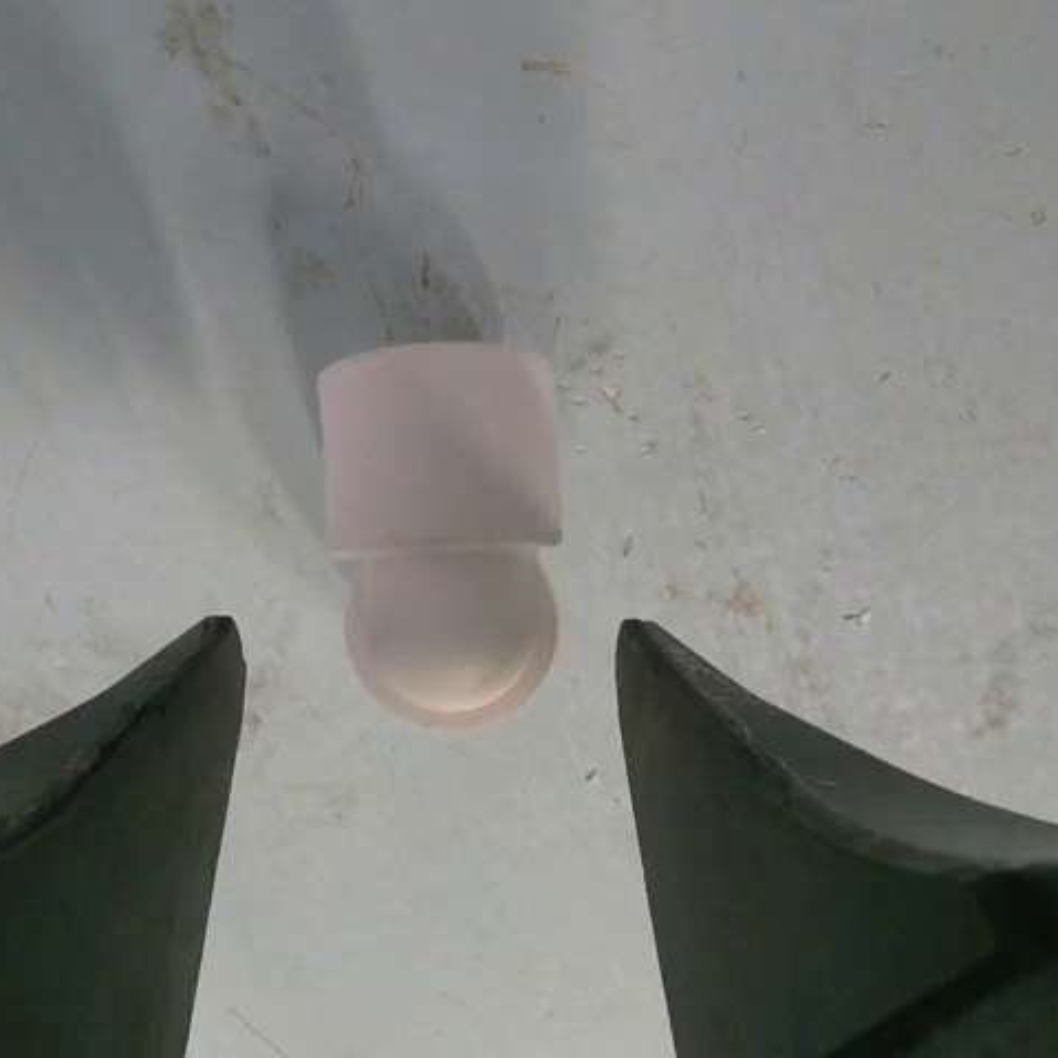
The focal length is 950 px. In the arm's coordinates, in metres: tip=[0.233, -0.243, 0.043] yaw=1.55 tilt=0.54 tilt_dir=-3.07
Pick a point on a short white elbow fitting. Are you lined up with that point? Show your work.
Short white elbow fitting: pixel (439, 428)
Going straight down, the gripper lands at: (421, 643)
Offset right in the image ≈ 0.003 m
Offset up in the image ≈ 0.035 m
Image right, in the arm's axes = (cos(yaw), sin(yaw)) = (cos(1.55), sin(1.55)) = (0.021, 1.000)
Image up, in the arm's axes = (-sin(yaw), cos(yaw)) = (-1.000, 0.021)
Move = offset right × image right + offset up × image up = 0.003 × (0.021, 1.000) + 0.035 × (-1.000, 0.021) = (-0.035, 0.004) m
Target = tip + move = (0.233, -0.243) + (-0.035, 0.004) = (0.198, -0.239) m
Length of the move = √((-0.035)² + 0.004²) = 0.035 m
Lined up (within 0.02 m)? 0.035 ≥ 0.02, so no
